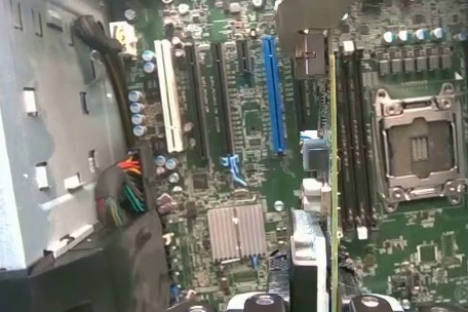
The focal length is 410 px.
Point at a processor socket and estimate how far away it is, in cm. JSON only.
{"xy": [420, 146], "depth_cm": 33.6}
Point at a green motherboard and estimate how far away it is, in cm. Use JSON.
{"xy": [411, 49], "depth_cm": 33.0}
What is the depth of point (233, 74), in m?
0.32
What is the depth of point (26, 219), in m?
0.19
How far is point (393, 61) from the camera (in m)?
0.32
